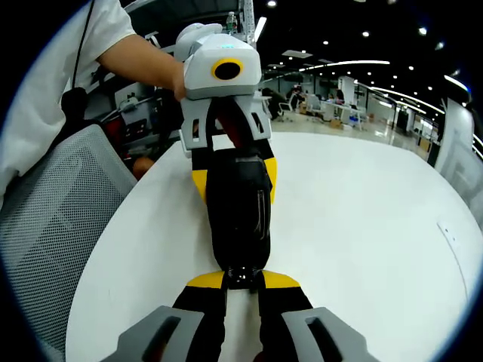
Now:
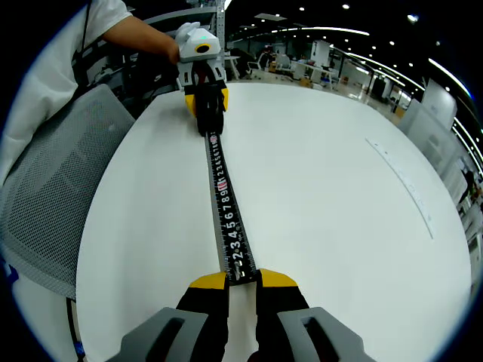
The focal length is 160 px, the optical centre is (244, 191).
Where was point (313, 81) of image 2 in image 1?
[343, 121]
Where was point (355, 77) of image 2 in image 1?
[379, 113]
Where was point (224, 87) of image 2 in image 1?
[269, 154]
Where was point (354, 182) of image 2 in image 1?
out of view
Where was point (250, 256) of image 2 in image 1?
out of view
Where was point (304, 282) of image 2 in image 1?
out of view
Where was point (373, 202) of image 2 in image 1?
out of view
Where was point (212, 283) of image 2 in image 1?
on the gripper
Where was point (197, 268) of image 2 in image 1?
out of view
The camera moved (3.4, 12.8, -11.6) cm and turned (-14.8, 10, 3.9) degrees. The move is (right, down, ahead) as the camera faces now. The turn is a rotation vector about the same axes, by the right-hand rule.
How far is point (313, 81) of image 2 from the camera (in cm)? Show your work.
Match in image 1: (343, 121)
Lens distortion: too large to triangulate
Depth by eye: about 344.3 cm
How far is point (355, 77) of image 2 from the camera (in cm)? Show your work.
Match in image 1: (379, 113)
Lens distortion: too large to triangulate
Depth by eye: about 330.5 cm
